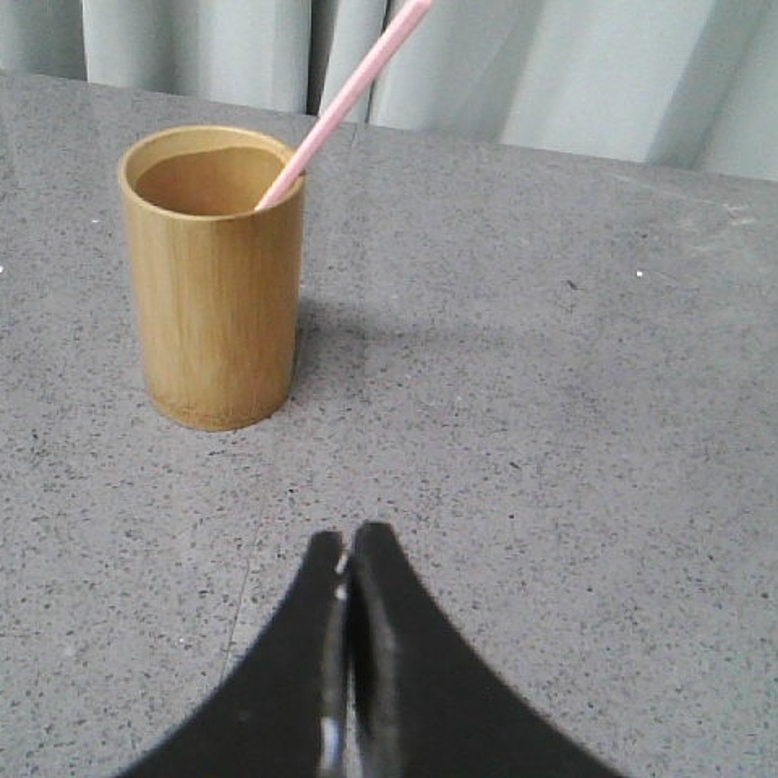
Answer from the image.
please estimate depth for the pink chopstick
Options: 15 cm | 31 cm
Answer:
31 cm
What's the minimum gripper opening that fits around the bamboo holder?
Options: 5 cm | 8 cm
Answer:
8 cm
Need to know how long the bamboo holder is before moving on.
Options: 31 cm | 66 cm | 140 cm | 15 cm
Answer:
15 cm
What's the distance from my viewpoint to the bamboo holder?
Options: 22 cm | 34 cm
Answer:
34 cm
Distance from the pink chopstick at pixel (357, 89) to the bamboo holder at pixel (216, 263)?
Options: 2 cm | 6 cm | 9 cm | 3 cm
Answer:
9 cm
